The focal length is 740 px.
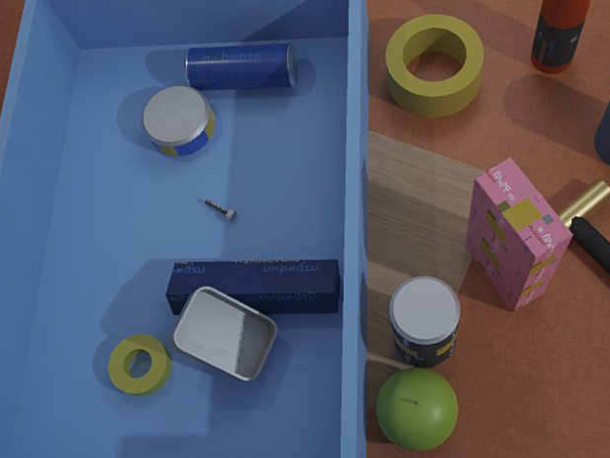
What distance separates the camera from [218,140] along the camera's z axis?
0.925 m

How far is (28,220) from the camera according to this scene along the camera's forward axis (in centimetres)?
86.7

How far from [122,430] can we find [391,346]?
0.304m

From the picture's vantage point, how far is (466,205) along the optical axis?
2.774 feet

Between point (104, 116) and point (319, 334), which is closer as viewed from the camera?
point (319, 334)

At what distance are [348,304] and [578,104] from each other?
15.82 inches

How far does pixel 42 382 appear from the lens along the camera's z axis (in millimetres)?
843

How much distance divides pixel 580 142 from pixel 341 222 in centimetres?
29.8

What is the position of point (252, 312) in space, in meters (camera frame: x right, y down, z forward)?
(-0.056, 0.089, 0.793)

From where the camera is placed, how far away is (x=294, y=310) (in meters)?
0.804

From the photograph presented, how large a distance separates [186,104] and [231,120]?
0.059m

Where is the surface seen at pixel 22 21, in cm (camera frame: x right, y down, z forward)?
(-33.1, -24.3, 88.8)

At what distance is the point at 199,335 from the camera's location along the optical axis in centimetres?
78.4

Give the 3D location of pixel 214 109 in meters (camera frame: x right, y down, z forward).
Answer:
(-0.114, -0.151, 0.943)

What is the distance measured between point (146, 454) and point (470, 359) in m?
0.359

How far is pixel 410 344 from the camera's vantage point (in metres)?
0.691

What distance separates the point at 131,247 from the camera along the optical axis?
2.915ft

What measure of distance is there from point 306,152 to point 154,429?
36.2 cm

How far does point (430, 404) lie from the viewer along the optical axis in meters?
0.698
